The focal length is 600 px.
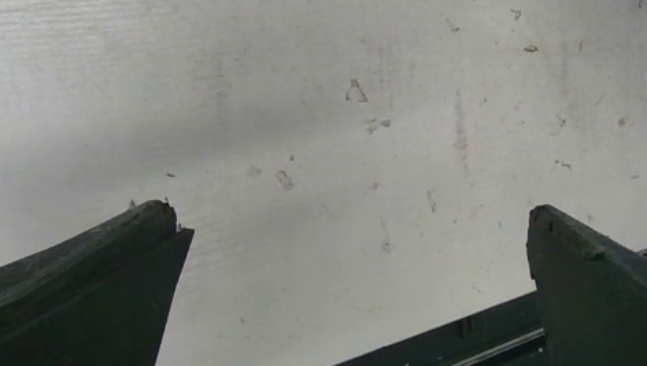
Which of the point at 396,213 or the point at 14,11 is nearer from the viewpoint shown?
the point at 14,11

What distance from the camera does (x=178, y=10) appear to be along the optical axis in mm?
274

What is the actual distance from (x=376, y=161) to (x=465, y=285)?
0.101m

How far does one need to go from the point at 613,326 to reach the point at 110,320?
0.290 ft

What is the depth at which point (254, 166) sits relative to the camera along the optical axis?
0.299 m

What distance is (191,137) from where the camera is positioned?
0.285 m

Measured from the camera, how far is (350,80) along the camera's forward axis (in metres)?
0.311

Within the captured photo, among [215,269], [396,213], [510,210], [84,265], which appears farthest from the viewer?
[510,210]

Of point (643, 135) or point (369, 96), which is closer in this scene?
point (369, 96)

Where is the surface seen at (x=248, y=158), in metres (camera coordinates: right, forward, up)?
(-0.036, 0.298, 0.013)

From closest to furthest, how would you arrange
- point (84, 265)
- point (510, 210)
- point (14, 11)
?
point (84, 265), point (14, 11), point (510, 210)

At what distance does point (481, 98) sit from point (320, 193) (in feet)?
0.377

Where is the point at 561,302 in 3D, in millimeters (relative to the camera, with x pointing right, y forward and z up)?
(49, 120, -25)

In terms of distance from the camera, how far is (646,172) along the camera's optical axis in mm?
409

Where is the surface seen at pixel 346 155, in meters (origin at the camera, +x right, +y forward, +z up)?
(0.013, 0.317, 0.015)

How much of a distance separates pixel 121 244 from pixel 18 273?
0.021 meters

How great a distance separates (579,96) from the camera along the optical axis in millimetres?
374

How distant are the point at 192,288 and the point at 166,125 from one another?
0.080m

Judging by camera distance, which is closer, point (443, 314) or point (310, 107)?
point (310, 107)

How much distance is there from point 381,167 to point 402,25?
0.079 metres

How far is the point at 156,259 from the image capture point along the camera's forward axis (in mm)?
137

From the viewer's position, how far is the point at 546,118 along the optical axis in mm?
366

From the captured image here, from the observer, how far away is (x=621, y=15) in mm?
378
